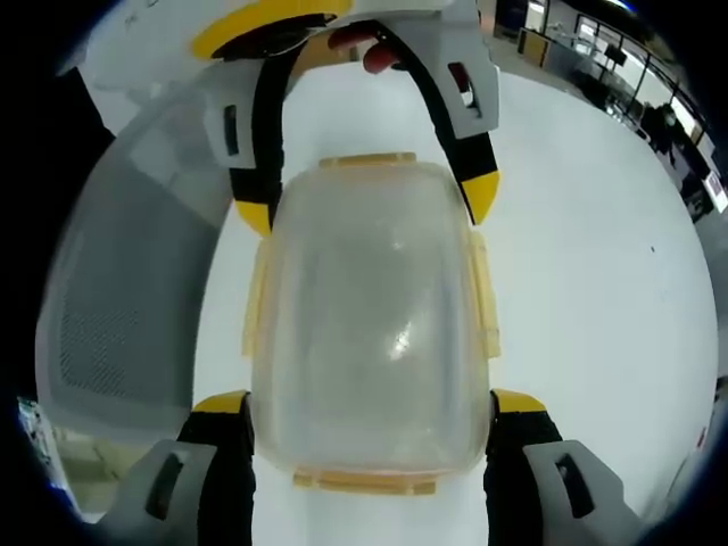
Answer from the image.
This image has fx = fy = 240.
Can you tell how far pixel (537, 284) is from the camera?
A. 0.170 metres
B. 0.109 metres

A

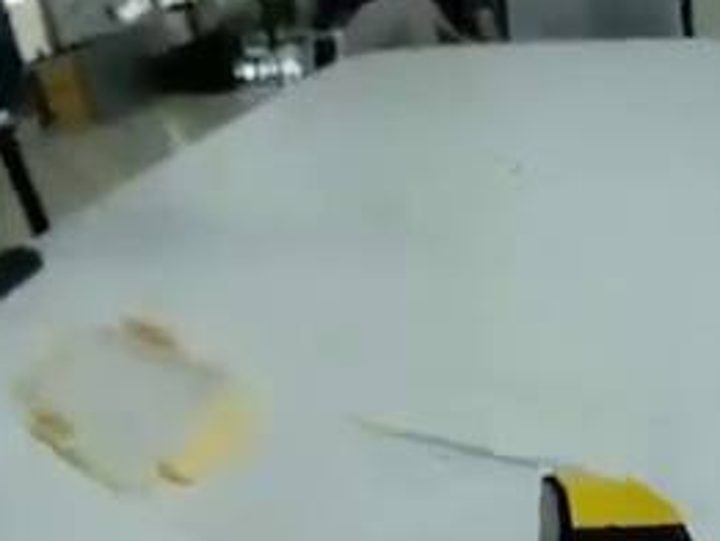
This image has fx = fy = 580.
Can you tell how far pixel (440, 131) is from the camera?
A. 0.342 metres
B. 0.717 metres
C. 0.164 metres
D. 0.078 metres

B

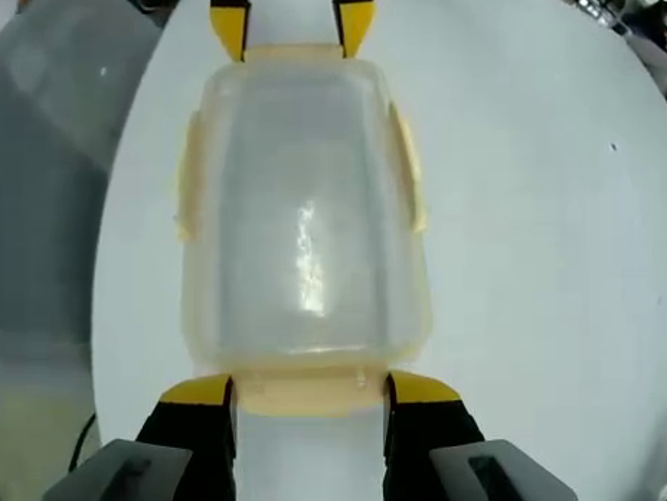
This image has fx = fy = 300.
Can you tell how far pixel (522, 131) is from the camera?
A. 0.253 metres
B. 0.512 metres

A

